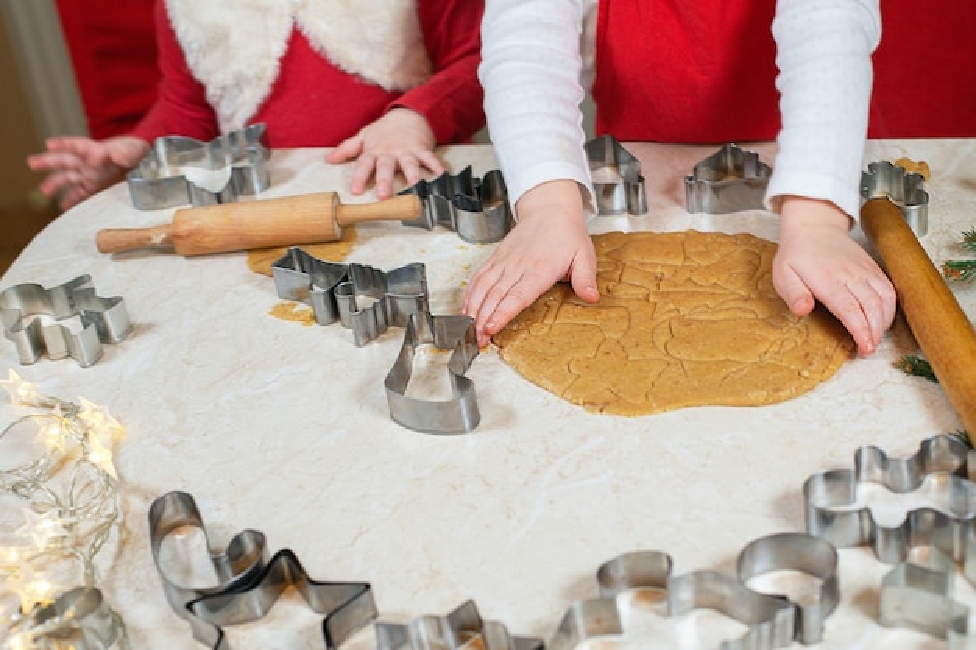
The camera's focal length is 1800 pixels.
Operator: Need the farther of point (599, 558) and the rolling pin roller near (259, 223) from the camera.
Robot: the rolling pin roller near (259, 223)
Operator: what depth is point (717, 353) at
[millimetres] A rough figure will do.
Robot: 1052 mm
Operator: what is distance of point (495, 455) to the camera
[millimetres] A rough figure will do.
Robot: 1000 mm
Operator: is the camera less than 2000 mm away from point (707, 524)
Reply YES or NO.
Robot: YES
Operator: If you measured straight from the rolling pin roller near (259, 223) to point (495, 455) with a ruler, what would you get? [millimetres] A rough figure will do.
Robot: 307 mm
